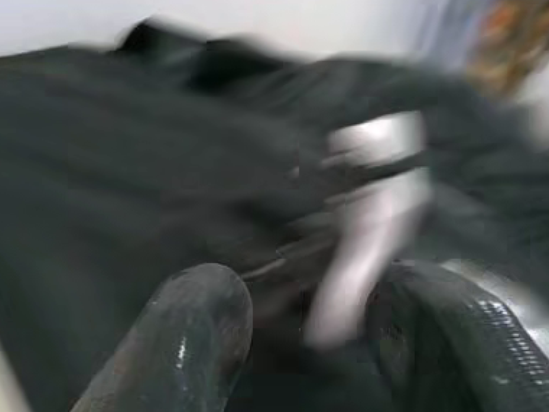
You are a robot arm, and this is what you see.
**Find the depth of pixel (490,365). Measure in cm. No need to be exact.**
6cm

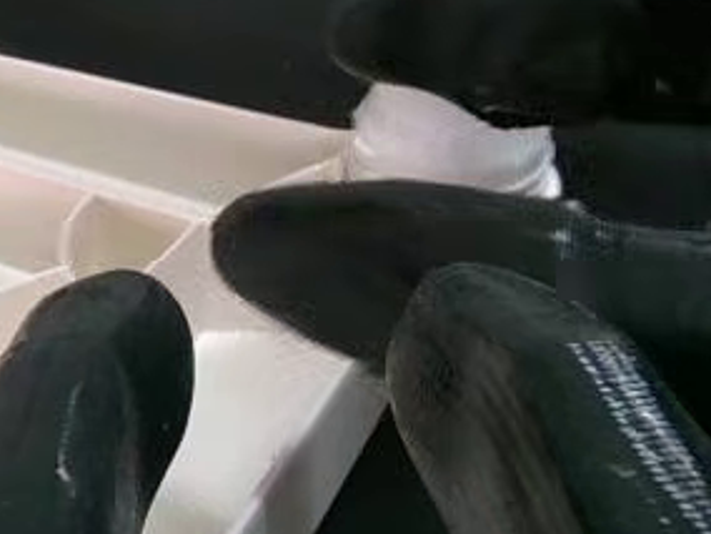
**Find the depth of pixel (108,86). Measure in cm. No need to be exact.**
26cm

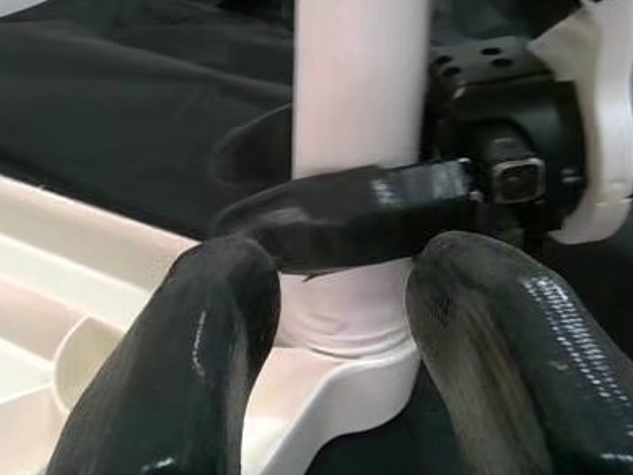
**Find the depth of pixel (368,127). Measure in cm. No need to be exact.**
19cm

